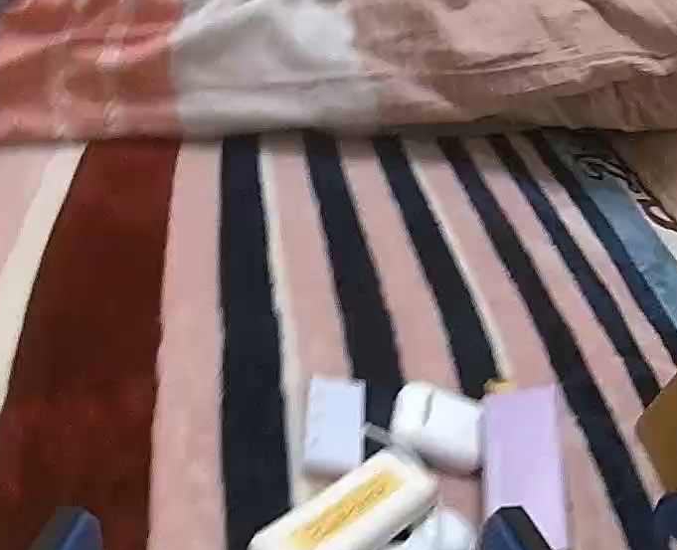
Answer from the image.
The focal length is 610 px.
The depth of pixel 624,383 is 380mm.
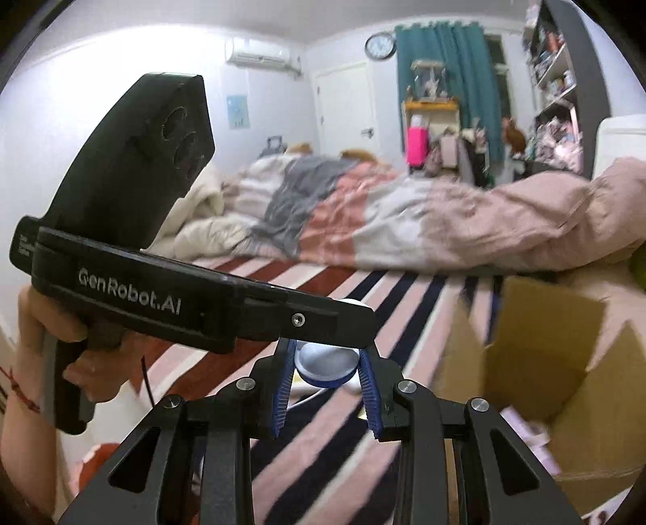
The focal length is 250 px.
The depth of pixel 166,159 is 88mm.
